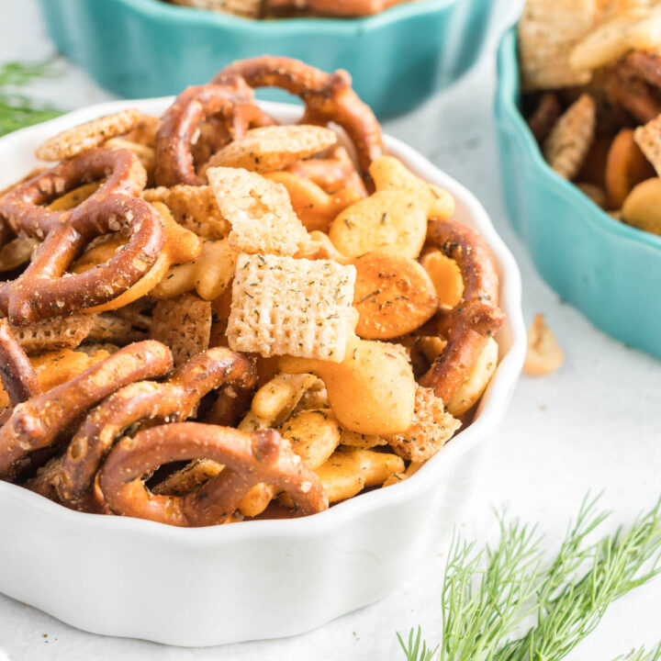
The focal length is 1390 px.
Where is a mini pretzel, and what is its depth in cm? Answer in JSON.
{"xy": [217, 490], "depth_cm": 27.9}
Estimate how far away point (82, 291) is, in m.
0.288
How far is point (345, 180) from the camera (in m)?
0.346
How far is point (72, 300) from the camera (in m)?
0.289
